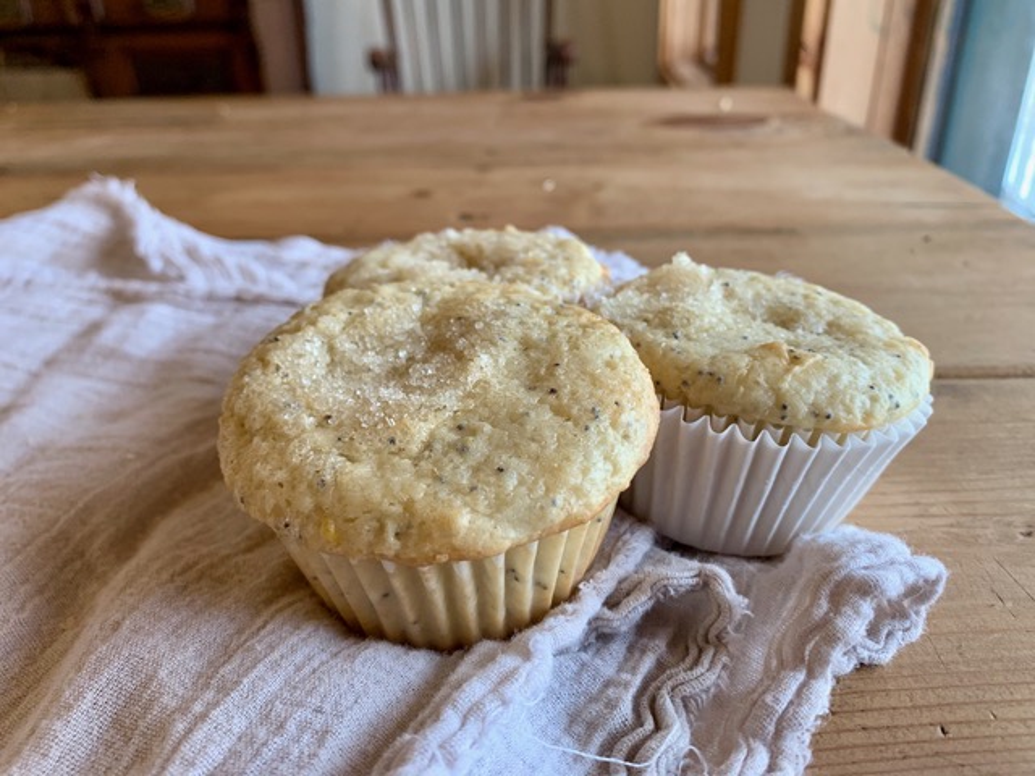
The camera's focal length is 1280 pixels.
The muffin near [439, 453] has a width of 7.9 cm.
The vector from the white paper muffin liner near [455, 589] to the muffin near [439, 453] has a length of 2.5 cm.
